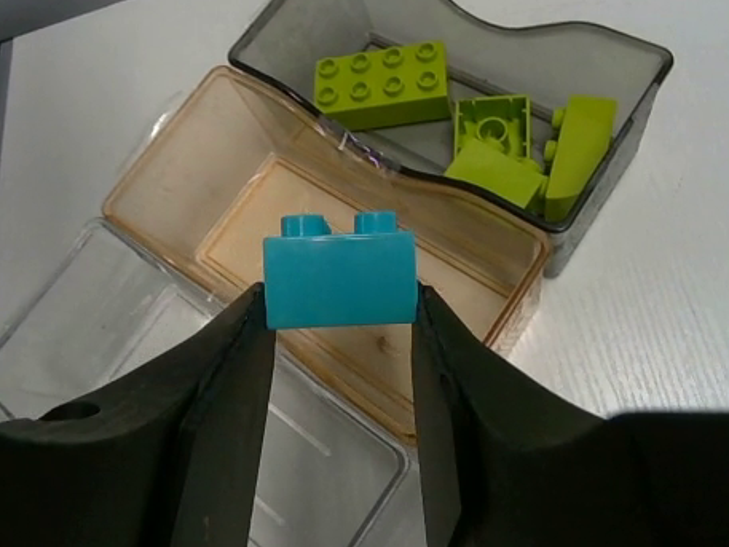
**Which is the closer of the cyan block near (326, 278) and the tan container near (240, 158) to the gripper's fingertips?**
cyan block

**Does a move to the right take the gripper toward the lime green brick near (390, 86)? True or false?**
true

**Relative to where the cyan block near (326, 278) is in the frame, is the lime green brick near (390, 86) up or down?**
up

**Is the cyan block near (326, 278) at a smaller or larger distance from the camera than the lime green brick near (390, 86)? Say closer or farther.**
closer

